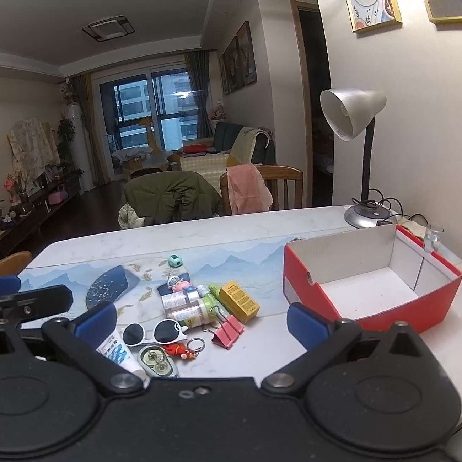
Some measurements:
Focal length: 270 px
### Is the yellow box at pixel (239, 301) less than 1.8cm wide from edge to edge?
no

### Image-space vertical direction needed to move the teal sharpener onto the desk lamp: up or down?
up

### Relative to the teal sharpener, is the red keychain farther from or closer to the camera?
closer

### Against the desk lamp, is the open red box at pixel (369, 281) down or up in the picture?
down

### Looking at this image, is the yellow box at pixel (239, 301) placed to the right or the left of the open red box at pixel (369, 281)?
left

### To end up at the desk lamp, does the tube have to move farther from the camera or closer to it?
farther

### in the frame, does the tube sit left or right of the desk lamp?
left

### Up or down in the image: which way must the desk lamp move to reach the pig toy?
down

